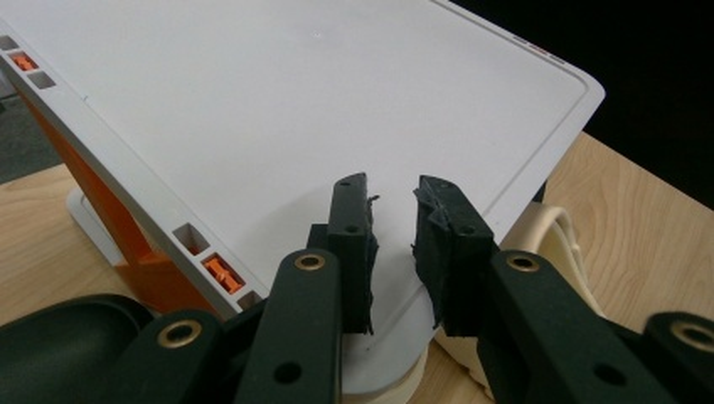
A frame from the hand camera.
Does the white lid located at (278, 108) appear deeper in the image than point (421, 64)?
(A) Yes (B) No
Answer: B
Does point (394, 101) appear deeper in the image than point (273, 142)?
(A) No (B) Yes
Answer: B
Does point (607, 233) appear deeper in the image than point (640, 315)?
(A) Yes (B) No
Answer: A
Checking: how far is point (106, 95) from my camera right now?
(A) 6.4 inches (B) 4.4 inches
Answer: B
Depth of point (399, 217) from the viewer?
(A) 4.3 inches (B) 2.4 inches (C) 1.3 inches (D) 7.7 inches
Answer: A
